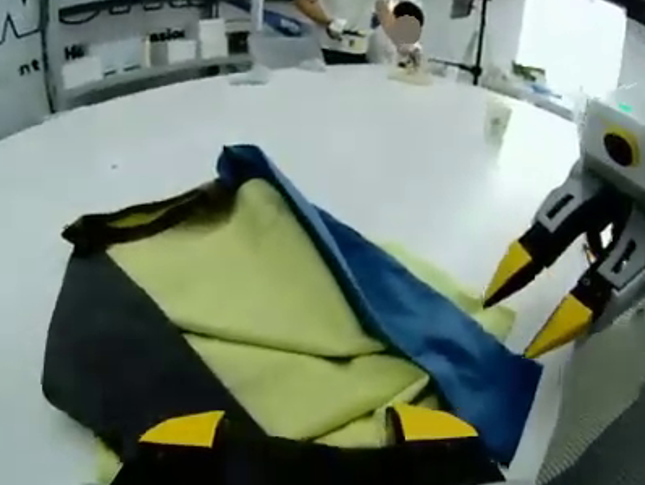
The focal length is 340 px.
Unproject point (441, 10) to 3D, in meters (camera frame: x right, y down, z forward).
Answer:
(1.922, -3.677, 4.324)

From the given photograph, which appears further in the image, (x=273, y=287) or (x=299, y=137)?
(x=299, y=137)

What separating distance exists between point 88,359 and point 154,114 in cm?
66.9

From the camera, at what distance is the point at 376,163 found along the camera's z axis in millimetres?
500

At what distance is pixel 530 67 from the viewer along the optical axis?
10.005ft

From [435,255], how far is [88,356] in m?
0.30

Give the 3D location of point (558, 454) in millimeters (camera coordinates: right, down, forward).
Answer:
(159, 138, 155)

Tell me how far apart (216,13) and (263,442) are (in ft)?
10.70

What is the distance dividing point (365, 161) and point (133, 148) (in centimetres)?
37.8

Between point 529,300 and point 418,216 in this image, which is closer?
point 529,300

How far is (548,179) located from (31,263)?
2.652ft

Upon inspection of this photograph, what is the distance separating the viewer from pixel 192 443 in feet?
0.25

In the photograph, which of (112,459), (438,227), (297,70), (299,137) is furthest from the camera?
(297,70)

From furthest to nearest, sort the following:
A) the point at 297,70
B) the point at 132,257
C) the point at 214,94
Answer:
the point at 297,70 > the point at 214,94 > the point at 132,257

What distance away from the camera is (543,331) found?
0.17 meters

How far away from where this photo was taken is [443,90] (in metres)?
1.27

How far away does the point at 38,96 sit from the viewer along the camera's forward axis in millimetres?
1626

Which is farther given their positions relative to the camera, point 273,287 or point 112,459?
point 273,287

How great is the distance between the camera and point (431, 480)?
6.5 centimetres

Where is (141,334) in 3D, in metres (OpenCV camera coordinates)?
(-0.114, 0.058, 0.191)

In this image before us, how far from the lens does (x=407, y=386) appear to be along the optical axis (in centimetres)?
18.7

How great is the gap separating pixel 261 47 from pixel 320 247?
1.35m

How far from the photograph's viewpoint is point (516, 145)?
2.344 ft
